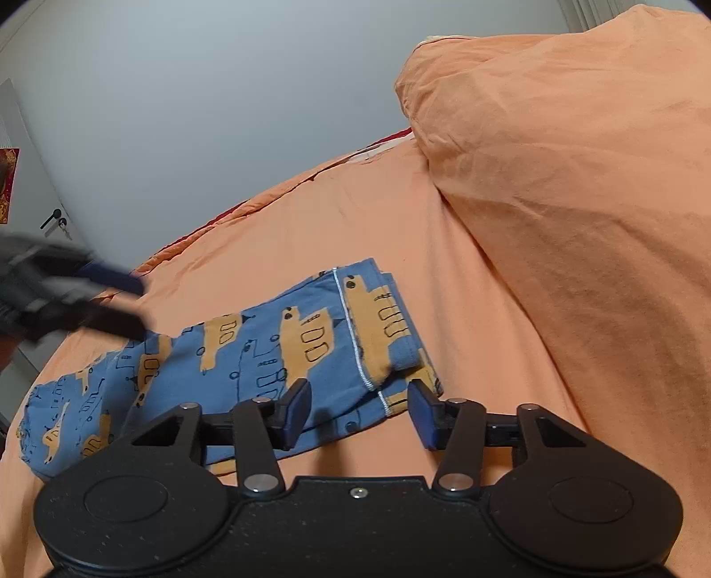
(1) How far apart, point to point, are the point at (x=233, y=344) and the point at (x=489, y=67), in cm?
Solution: 30.5 cm
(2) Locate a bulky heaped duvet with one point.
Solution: (x=578, y=178)
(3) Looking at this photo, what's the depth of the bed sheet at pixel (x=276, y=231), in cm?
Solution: 44.9 cm
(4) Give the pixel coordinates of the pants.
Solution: (x=249, y=351)
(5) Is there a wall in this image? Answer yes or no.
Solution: yes
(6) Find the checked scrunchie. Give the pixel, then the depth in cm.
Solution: I don't see the checked scrunchie anywhere in the frame.
